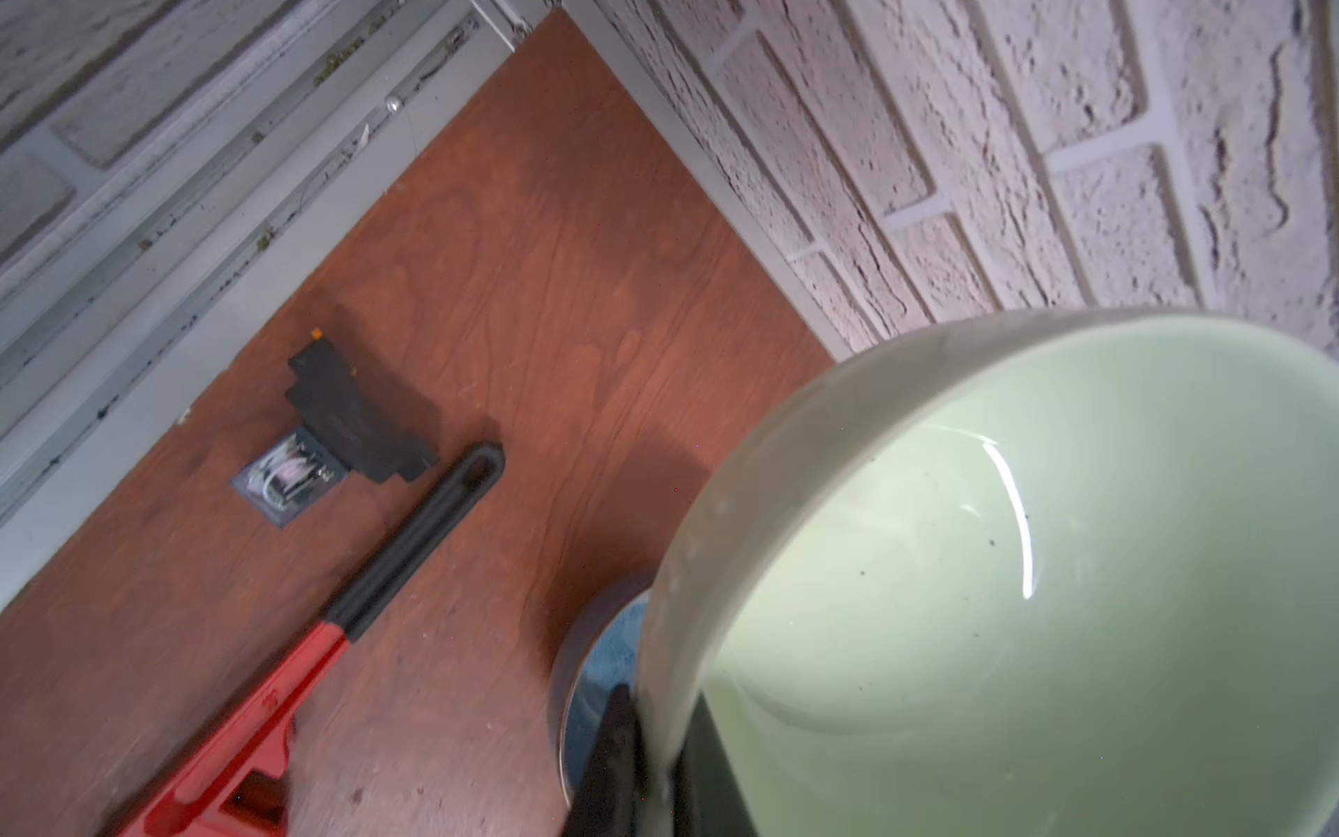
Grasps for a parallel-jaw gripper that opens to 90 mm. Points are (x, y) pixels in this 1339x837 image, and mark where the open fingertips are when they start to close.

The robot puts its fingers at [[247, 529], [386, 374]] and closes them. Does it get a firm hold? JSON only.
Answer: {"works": true}

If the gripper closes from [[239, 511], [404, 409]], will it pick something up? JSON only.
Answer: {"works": true}

